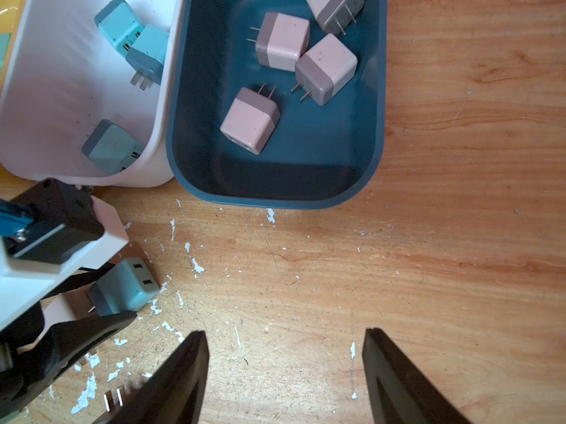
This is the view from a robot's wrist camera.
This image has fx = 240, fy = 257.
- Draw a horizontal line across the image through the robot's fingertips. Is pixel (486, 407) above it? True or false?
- false
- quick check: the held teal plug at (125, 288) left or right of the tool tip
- left
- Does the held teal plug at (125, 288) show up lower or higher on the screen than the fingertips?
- higher
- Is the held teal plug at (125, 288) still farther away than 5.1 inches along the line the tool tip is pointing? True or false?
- false
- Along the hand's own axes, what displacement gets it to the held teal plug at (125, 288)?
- left: 5.7 inches; down: 2.8 inches; forward: 3.9 inches
